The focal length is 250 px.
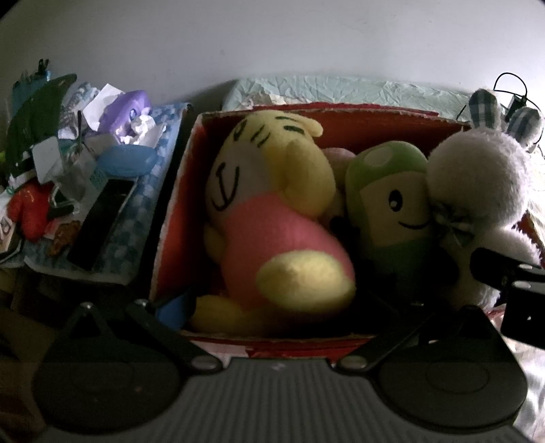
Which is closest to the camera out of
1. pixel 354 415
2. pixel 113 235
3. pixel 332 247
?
pixel 354 415

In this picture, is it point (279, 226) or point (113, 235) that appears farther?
point (113, 235)

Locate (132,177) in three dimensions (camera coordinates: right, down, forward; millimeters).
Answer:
(-241, -80, 354)

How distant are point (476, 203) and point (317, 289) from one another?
0.096 meters

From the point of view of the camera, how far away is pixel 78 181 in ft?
1.012

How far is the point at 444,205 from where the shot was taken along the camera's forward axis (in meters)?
0.128

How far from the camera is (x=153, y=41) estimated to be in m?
0.397

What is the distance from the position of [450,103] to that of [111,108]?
0.713 meters

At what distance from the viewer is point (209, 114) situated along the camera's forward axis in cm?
19.9

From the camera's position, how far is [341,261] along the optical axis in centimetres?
13.0

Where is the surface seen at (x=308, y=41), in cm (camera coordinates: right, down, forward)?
(5.5, -37.7, 41.6)

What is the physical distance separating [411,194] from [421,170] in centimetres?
1.9

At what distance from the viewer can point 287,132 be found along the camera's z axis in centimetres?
15.6

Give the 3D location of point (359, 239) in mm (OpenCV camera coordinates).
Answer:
(53, 9, 168)

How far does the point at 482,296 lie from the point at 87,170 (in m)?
0.486

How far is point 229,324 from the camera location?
0.140 meters

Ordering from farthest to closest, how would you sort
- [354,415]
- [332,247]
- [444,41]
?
[444,41]
[332,247]
[354,415]

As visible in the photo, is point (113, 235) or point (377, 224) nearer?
point (377, 224)

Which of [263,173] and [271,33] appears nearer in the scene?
[263,173]

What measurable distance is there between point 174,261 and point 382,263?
133mm

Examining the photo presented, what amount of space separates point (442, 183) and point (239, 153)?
0.427 feet

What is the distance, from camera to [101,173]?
34.5 centimetres

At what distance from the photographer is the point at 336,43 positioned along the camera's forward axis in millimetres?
414
